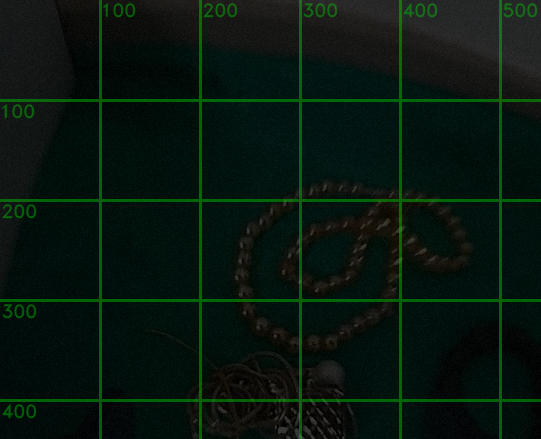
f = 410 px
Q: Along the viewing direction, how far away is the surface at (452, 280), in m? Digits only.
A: 0.171
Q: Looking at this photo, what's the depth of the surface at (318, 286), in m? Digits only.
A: 0.160
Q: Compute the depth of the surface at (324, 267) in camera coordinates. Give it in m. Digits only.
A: 0.166
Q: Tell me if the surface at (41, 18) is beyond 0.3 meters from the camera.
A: No.
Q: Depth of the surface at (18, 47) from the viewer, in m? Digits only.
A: 0.135
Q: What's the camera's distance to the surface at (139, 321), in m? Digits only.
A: 0.147
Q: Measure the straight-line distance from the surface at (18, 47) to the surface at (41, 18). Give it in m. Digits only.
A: 0.024
